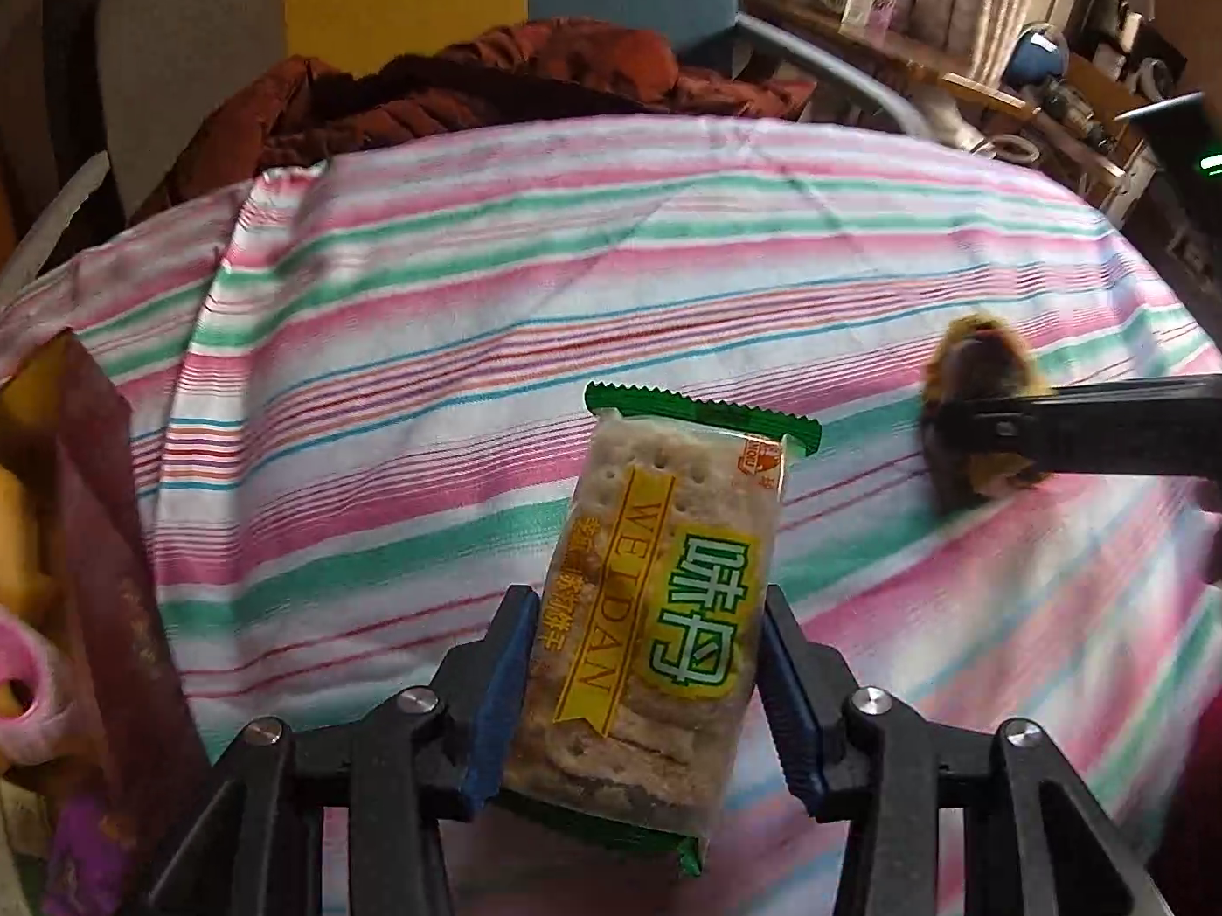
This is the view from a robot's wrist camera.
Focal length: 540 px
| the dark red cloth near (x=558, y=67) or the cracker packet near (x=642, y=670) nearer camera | the cracker packet |
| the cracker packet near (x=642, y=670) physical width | 45 mm |
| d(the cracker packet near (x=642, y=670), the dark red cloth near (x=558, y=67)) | 500 mm |
